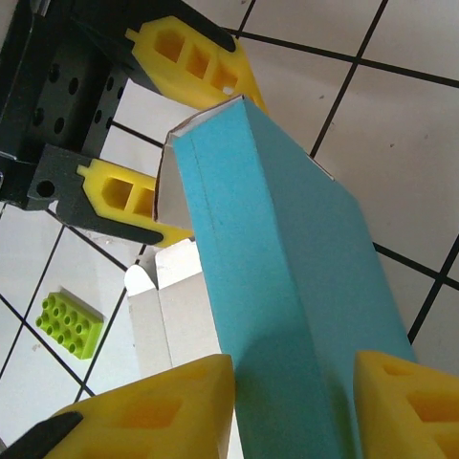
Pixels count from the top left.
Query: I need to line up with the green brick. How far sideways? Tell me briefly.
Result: Just about 17.9 centimetres left.
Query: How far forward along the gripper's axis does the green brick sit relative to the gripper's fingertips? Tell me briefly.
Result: Approximately 17.2 centimetres.
